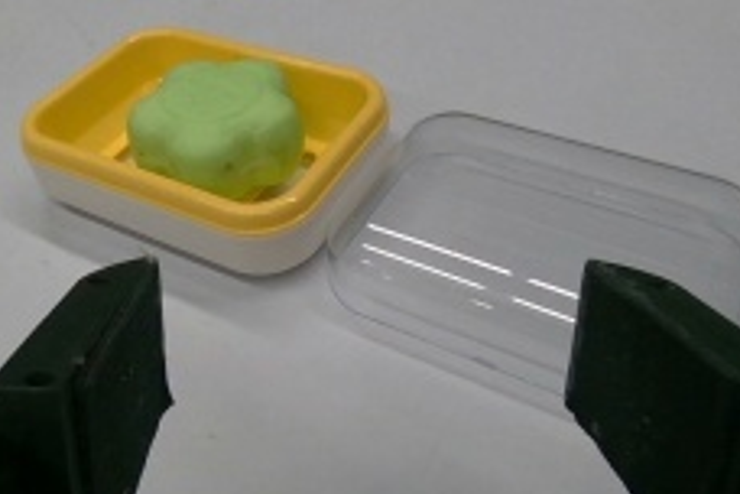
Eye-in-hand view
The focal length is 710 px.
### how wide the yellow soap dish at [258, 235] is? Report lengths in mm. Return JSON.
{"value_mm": 137}

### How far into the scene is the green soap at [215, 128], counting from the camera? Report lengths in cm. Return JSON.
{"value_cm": 24.6}

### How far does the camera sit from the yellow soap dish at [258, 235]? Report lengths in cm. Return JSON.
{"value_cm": 23.2}

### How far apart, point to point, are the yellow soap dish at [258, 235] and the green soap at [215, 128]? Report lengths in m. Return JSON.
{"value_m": 0.044}

